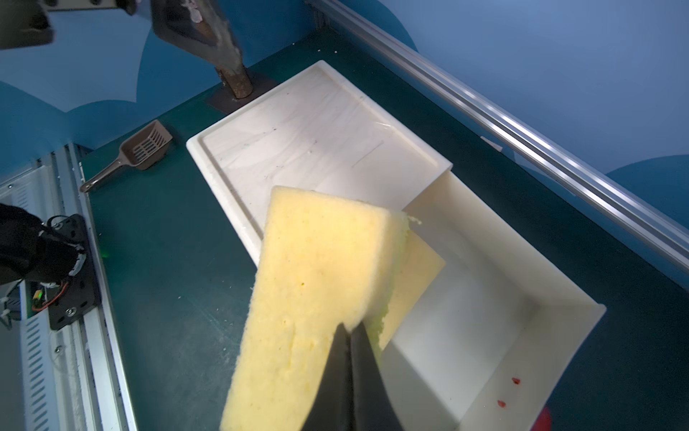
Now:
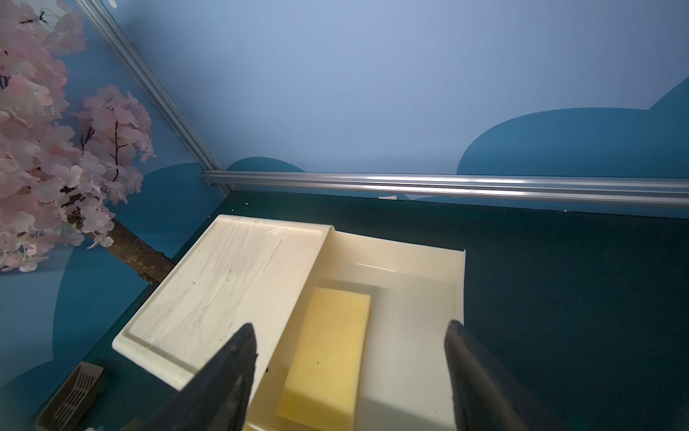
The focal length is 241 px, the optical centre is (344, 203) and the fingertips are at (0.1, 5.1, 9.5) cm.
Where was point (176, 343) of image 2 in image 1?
[245, 185]
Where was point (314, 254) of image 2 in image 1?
[418, 187]
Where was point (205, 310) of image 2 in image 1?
[279, 170]
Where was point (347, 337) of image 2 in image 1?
[403, 286]
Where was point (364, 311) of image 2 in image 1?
[433, 274]
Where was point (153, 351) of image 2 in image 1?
[222, 179]
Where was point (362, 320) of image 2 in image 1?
[426, 280]
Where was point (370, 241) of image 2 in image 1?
[478, 206]
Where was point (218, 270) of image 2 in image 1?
[303, 131]
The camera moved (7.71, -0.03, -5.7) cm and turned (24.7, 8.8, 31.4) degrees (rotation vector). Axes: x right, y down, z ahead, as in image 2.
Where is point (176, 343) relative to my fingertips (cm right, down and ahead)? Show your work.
In image 1: (245, 185)
Lens distortion: small
Without the rotation = (245, 185) rotated by (-24.7, -8.8, -31.4) degrees = (222, 371)
Disparity in x = 222 − 176 = 46 px
Pixels from centre = 222 − 344 = -122 px
Depth = (focal length × move right − pixels from centre × move ahead) ÷ disparity = (241 × 7.71 − (-122) × (-5.7)) ÷ 46 = (1858.11 − 695.4) ÷ 46 = 1162.71 ÷ 46 = 25.3 cm
Right of the camera ≈ -17.7 cm
Down from the camera ≈ 13.7 cm
From the fingertips = (right, down, depth) − fingertips = (-17.7, 13.7, 25.3) − (0.1, 5.1, 9.5) = (-17.8, 8.6, 15.8) cm
Would closing now pinch that exact spot? no
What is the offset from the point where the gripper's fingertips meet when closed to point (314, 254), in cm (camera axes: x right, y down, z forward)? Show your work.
In image 1: (418, 187)
Lens distortion: small
Without the rotation = (418, 187) rotated by (-24.7, -8.8, -31.4) degrees = (391, 261)
Disparity in x = 391 − 314 = 77 px
Pixels from centre = 391 − 344 = 47 px
Depth = (focal length × move right − pixels from centre × move ahead) ÷ disparity = (241 × 7.71 − 47 × (-5.7)) ÷ 77 = (1858.11 − (-267.9)) ÷ 77 = 2126.01 ÷ 77 = 27.6 cm
Right of the camera ≈ -3.4 cm
Down from the camera ≈ 5.4 cm
From the fingertips = (right, down, depth) − fingertips = (-3.4, 5.4, 27.6) − (0.1, 5.1, 9.5) = (-3.5, 0.3, 18.1) cm
Would closing now pinch that exact spot? no
